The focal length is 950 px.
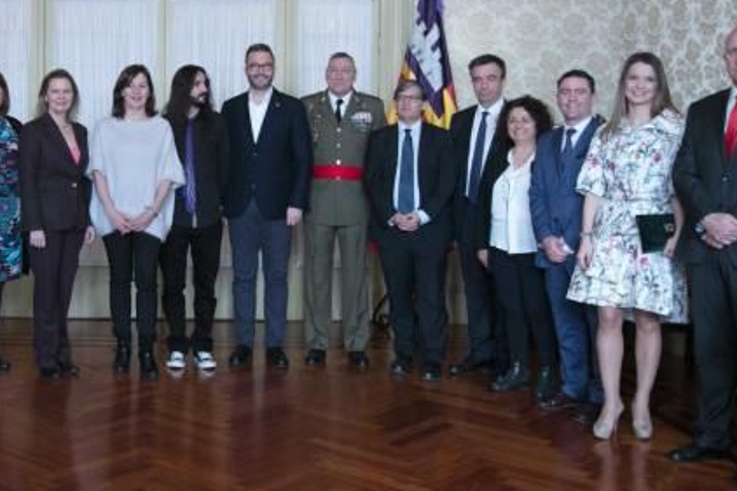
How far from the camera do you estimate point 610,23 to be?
7.24 metres

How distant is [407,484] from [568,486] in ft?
1.98

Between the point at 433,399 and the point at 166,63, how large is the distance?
126 inches

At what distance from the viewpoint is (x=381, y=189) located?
17.6 feet

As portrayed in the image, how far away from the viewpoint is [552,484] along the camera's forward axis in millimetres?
3829

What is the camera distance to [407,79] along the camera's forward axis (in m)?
5.55

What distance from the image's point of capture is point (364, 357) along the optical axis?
18.1ft

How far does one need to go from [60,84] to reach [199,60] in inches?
82.1

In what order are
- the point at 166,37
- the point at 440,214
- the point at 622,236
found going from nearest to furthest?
the point at 622,236 < the point at 440,214 < the point at 166,37

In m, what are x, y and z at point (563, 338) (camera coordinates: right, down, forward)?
(0.91, 0.44, 4.99)

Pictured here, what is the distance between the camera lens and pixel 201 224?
509 centimetres

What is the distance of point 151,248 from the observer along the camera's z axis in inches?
197

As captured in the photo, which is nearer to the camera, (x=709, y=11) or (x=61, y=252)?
(x=61, y=252)

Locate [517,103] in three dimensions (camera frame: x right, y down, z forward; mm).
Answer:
(737, -735, 5120)

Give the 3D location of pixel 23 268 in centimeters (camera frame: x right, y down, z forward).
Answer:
(-182, 13, 482)

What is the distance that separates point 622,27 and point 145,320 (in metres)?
4.18

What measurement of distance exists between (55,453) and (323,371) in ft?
6.36

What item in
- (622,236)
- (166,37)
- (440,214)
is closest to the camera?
(622,236)

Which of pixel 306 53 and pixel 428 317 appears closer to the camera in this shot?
pixel 428 317

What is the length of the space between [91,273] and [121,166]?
6.32 feet

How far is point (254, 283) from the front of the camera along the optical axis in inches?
214

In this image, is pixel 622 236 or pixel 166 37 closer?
pixel 622 236

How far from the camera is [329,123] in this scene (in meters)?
5.43
